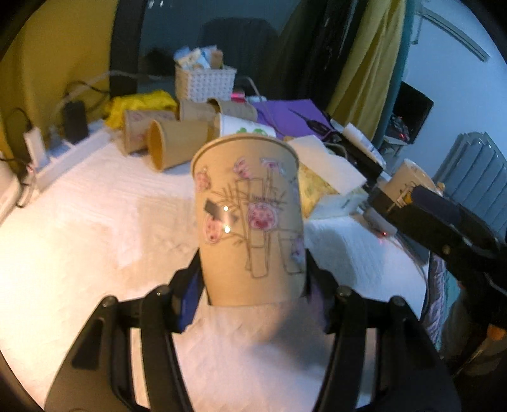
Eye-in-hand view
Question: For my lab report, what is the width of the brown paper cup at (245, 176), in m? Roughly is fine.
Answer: 0.06

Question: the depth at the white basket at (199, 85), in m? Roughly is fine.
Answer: 0.28

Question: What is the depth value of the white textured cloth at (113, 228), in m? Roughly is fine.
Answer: 0.17

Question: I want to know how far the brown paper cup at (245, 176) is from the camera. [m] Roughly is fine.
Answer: 0.09

